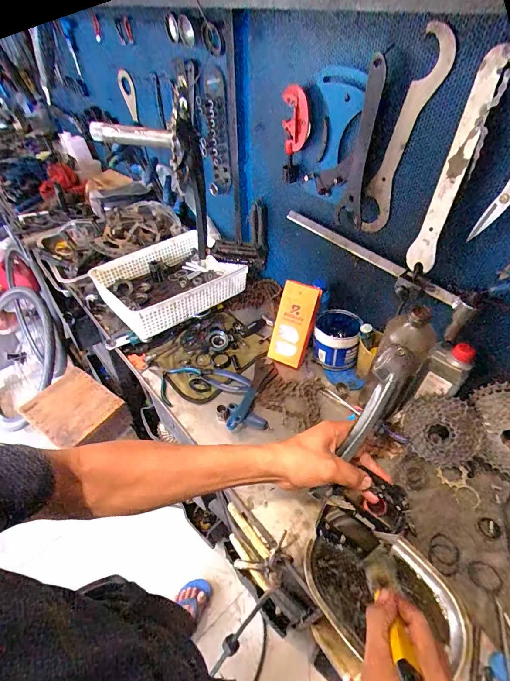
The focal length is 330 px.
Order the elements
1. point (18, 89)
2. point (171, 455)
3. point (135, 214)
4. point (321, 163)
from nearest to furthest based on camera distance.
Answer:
point (171, 455) < point (321, 163) < point (135, 214) < point (18, 89)

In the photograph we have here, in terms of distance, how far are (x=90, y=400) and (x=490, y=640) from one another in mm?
1229

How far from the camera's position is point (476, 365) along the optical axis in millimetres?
538

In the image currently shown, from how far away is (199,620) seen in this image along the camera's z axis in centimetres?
108.1

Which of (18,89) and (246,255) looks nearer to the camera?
(246,255)

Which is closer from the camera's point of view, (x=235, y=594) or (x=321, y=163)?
(x=321, y=163)

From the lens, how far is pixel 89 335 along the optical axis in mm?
1149

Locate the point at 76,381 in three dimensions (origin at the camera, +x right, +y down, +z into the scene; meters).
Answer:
(-0.677, 0.154, 1.260)

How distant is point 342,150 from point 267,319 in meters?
0.414

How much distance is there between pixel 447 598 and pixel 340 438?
0.891ft

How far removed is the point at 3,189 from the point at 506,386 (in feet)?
5.863

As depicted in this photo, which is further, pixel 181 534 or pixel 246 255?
pixel 181 534

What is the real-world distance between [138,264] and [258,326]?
36.3 cm

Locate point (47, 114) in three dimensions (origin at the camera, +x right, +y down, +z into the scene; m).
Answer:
(-0.847, -0.923, 1.361)

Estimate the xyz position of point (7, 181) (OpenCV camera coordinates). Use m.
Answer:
(-0.999, -0.640, 1.345)

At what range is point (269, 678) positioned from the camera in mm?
1043

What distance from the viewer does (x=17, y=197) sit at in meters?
1.363

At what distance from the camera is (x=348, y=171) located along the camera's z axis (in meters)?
0.555

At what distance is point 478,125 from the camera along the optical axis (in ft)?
1.301

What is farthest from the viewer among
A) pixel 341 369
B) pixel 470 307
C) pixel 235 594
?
pixel 235 594

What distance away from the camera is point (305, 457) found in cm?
38.7

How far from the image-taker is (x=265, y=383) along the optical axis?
72.5 centimetres

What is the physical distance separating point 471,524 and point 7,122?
2.668 metres
